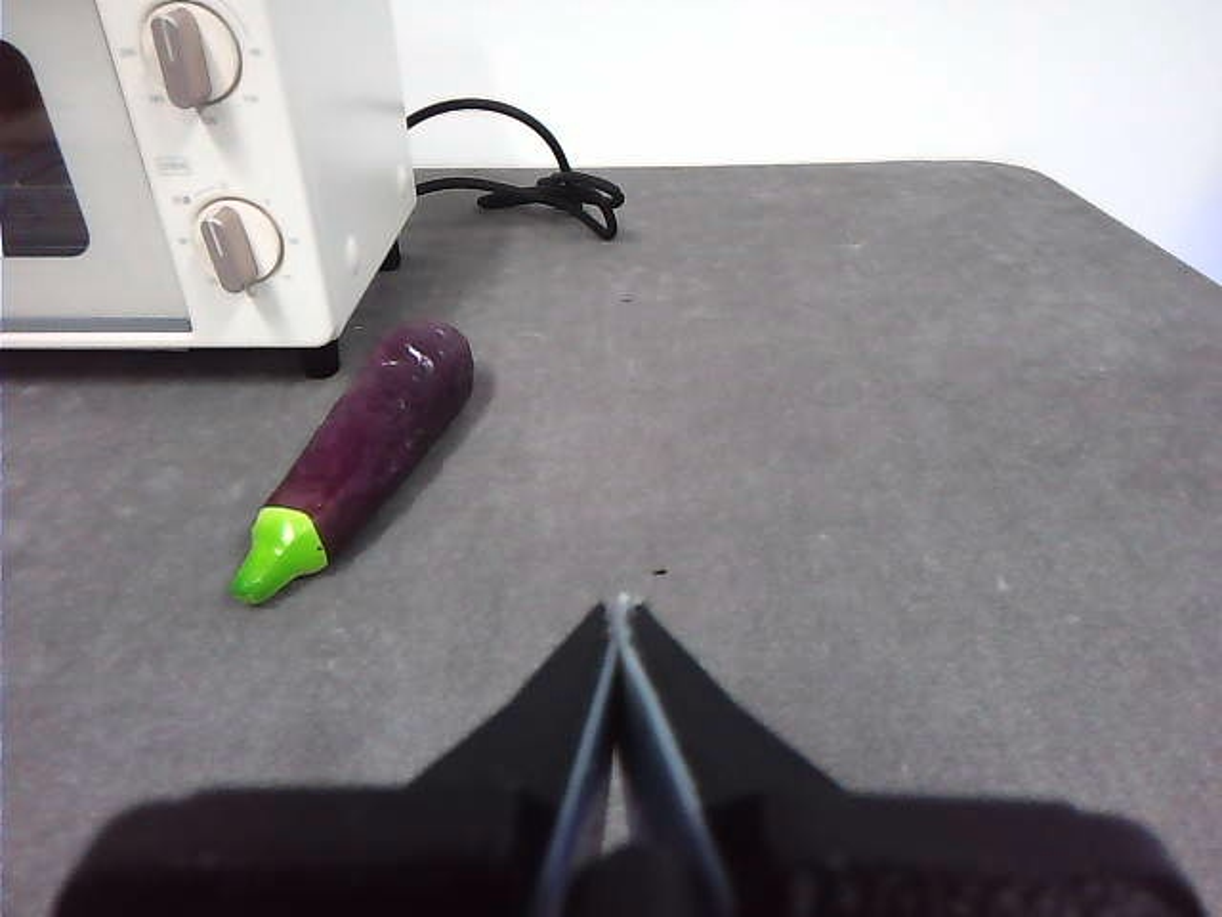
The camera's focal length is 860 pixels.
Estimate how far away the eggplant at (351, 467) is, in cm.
32.4
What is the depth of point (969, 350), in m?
0.468
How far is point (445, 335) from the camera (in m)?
0.392
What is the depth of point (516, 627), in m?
0.293
